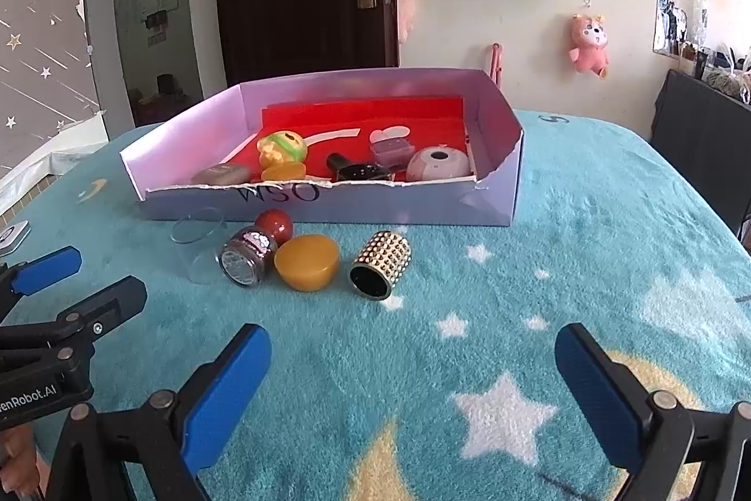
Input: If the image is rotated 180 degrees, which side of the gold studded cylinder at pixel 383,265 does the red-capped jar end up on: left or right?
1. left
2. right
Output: 2
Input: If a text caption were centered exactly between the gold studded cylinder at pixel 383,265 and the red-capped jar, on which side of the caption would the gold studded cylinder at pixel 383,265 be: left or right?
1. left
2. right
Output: 2
